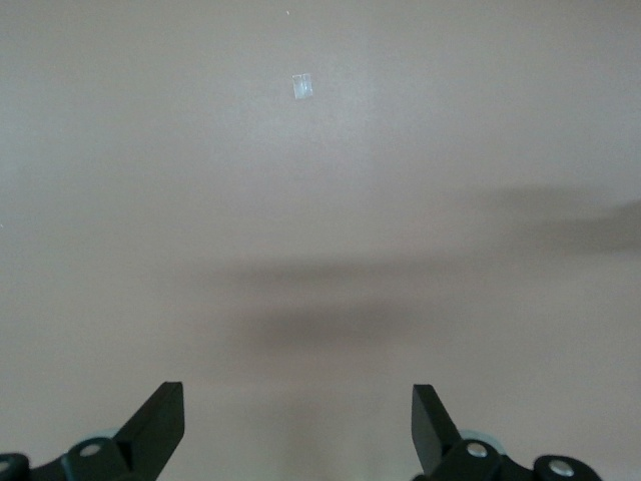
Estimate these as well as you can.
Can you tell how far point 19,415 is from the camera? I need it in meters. 0.617
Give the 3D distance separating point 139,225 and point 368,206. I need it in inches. 12.9
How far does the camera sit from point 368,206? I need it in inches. 21.6
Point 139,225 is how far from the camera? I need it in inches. 21.9
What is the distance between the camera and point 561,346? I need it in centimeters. 59.1
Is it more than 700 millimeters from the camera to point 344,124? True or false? False
